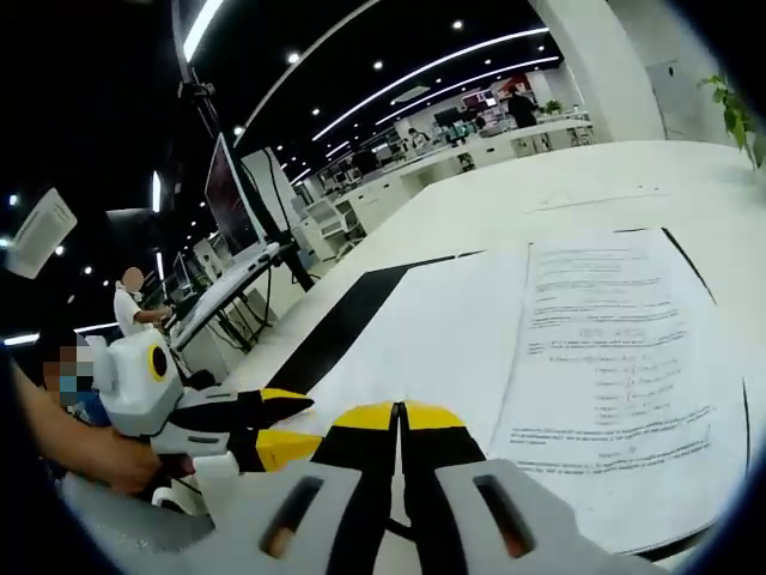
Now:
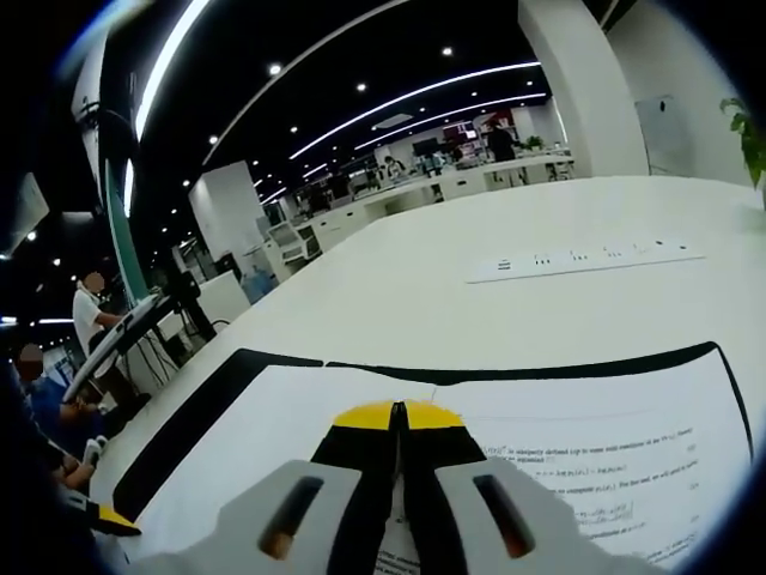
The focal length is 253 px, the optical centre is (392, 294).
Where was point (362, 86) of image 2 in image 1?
[378, 64]
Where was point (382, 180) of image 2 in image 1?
[407, 152]
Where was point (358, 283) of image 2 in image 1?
[447, 222]
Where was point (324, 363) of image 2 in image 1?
[455, 257]
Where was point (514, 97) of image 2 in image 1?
[527, 62]
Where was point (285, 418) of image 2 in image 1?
[448, 279]
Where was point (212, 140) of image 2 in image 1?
[236, 131]
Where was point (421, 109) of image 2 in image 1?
[437, 80]
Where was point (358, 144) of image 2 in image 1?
[378, 119]
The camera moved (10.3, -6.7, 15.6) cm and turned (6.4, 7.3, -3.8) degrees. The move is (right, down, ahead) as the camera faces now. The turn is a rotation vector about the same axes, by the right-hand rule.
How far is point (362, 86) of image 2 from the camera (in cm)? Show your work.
Same point in image 1: (378, 64)
Lens distortion: too large to triangulate
Depth ≈ 314.8 cm
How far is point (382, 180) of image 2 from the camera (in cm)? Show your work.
Same point in image 1: (407, 152)
Lens distortion: too large to triangulate
Depth ≈ 491.7 cm
